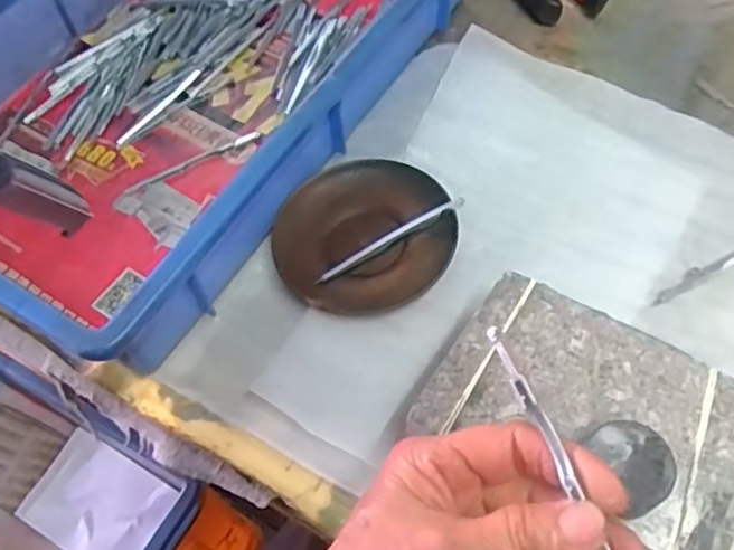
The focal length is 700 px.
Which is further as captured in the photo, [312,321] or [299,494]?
[312,321]

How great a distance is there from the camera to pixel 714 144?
1.542ft

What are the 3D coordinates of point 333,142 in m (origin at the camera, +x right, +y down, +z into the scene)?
(-0.022, -0.089, 0.472)

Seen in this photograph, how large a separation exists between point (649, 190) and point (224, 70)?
322 mm

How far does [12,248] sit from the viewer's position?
478 mm

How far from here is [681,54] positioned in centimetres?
53.1

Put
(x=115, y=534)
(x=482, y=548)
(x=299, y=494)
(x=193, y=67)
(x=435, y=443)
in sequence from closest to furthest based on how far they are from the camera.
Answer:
(x=482, y=548) < (x=435, y=443) < (x=299, y=494) < (x=193, y=67) < (x=115, y=534)

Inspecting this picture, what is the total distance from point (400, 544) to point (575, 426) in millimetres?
131

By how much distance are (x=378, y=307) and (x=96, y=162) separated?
0.237 metres

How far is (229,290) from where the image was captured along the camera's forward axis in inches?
17.65

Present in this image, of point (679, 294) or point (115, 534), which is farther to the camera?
point (115, 534)

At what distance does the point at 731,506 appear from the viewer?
308 millimetres

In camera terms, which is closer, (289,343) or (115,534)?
(289,343)

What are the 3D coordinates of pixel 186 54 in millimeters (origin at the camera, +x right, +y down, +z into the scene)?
(-142, -173, 554)

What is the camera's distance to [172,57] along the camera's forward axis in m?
0.555

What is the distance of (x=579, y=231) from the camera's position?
447 millimetres

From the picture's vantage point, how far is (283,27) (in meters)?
0.567

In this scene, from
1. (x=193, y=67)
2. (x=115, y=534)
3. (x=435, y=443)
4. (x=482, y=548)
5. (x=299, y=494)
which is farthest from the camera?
(x=115, y=534)

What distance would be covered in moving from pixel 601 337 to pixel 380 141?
0.746 feet

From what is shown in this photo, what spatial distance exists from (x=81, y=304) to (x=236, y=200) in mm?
134

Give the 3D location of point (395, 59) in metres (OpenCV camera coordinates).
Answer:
(0.021, -0.155, 0.507)

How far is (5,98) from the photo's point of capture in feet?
1.729

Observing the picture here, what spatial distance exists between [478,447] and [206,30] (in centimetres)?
43.1
